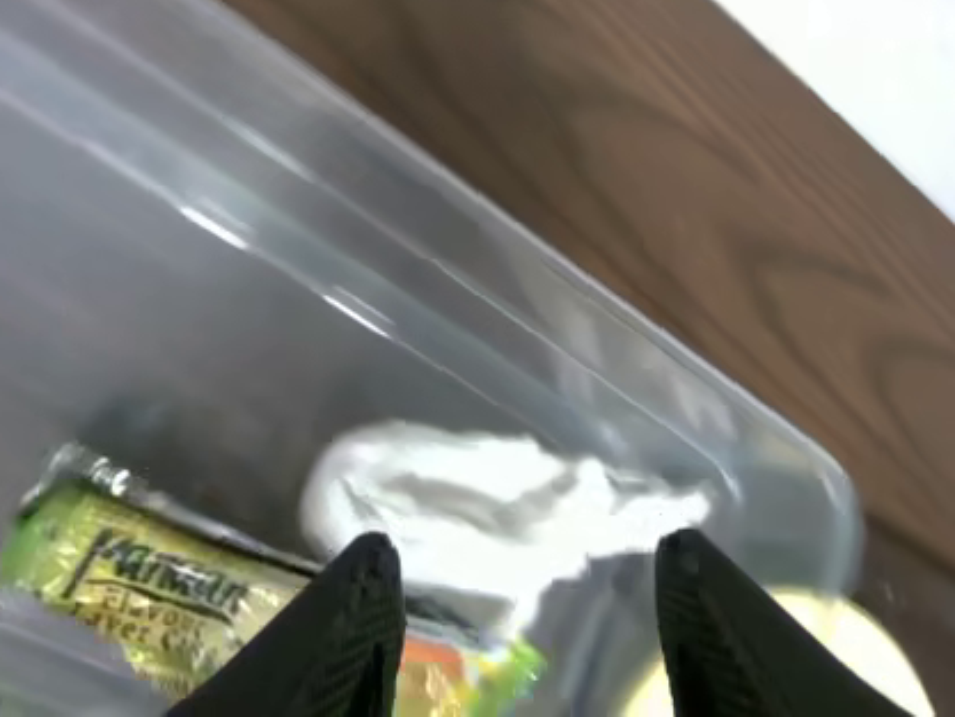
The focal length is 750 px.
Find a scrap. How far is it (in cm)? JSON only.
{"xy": [468, 493], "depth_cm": 21.9}
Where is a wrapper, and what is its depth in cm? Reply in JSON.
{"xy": [175, 576], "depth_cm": 19.1}
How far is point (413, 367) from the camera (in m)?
0.249
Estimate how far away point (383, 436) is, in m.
0.218
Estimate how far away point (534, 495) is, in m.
0.227
